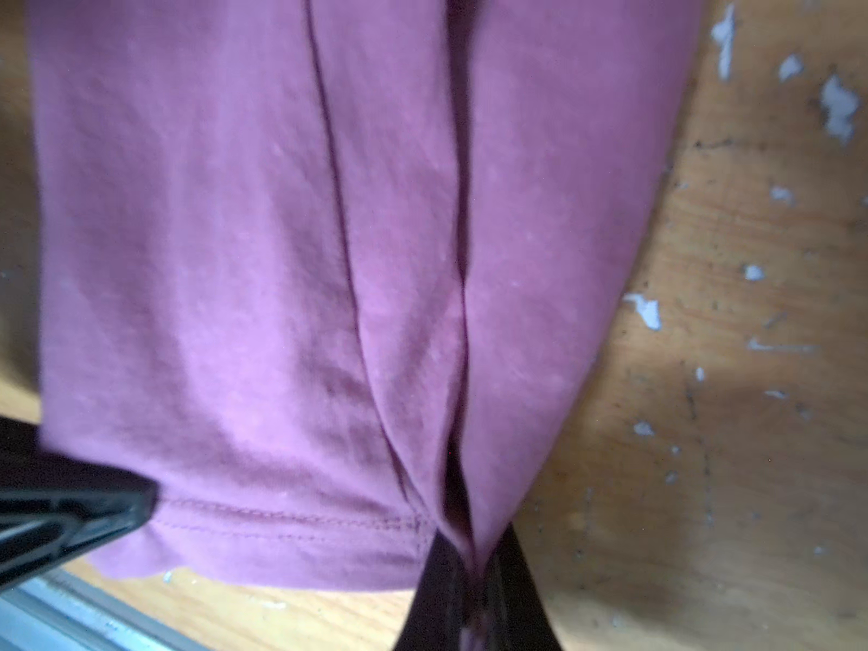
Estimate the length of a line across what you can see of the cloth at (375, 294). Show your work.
Real size ~ 14.5 cm
Opposite edges: (42, 294), (619, 294)
Apparent size = 619 - 42 = 577 px
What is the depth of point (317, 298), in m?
0.08
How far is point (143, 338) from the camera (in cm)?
8.9
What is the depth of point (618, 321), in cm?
8.5
